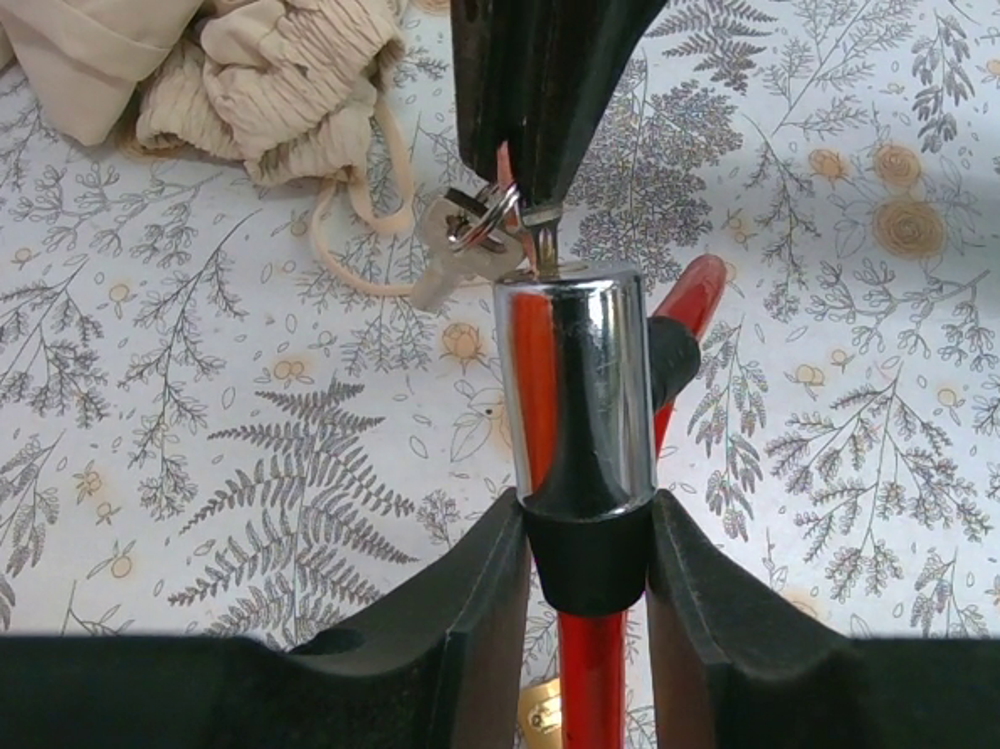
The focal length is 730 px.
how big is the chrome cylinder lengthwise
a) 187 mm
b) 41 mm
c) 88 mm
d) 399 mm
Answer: b) 41 mm
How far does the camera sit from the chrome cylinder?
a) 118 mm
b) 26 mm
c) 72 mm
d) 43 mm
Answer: a) 118 mm
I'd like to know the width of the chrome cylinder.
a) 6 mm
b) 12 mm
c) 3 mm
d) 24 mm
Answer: d) 24 mm
